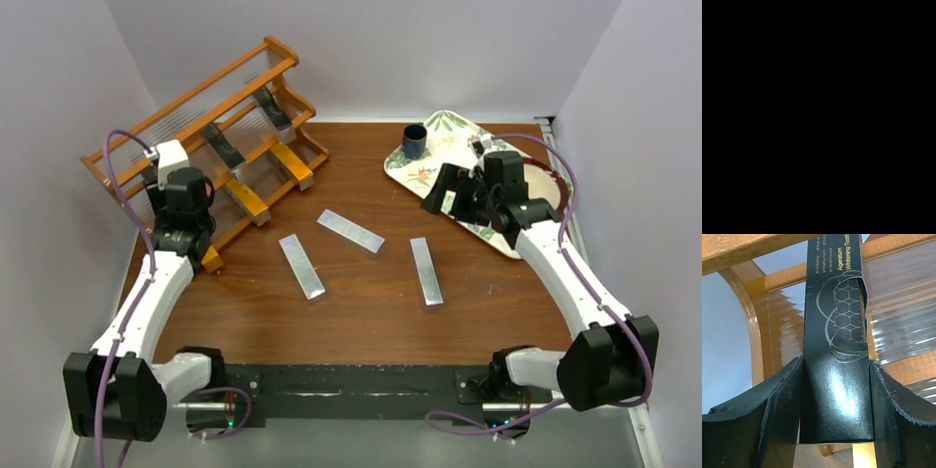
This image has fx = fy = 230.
**Teleop check — nudging the hand 7 centimeters forward, would it still be short of the black carton @ (837, 300)? Reply YES or NO.**
NO

